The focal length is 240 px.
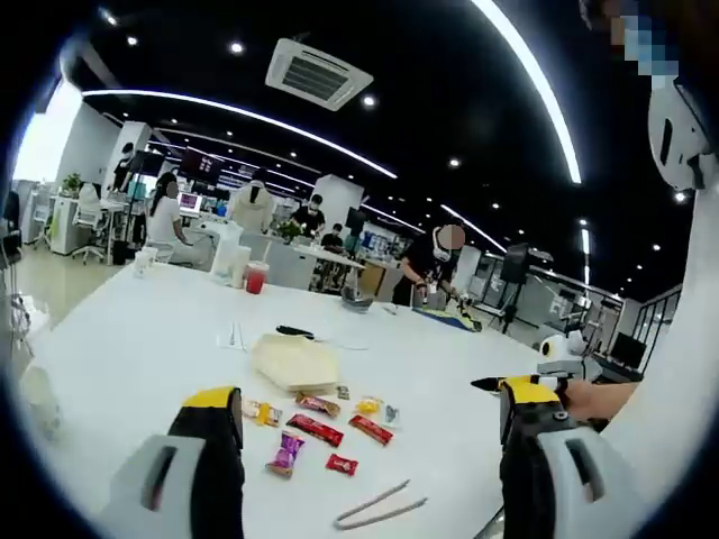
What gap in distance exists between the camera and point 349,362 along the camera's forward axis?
0.63 m

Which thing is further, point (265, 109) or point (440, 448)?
point (265, 109)

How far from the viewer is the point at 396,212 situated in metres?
6.02

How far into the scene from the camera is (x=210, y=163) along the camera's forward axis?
84.86 inches

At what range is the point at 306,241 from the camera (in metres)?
4.00

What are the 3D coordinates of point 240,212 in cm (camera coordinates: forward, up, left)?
(214.9, 67.1, 131.4)

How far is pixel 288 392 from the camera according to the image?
0.42m

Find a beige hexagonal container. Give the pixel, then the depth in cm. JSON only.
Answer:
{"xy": [294, 362], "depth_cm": 52.4}

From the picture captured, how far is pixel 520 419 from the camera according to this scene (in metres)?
0.07

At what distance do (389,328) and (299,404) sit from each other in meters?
0.69

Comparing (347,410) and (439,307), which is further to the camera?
(439,307)

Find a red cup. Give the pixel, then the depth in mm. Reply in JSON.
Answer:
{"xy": [256, 276], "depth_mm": 877}

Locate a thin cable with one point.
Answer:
(296, 331)

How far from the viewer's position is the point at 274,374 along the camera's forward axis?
424 millimetres

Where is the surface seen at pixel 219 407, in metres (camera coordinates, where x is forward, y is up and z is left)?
(0.073, -0.053, 0.061)

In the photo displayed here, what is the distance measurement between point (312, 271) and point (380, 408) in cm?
267.2

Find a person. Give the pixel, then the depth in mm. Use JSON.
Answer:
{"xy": [433, 264], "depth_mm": 1775}

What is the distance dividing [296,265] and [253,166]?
4603mm

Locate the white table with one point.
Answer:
[135,337]

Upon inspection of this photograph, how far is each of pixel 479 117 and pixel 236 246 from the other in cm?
287.7

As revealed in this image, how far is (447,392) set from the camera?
1.956ft
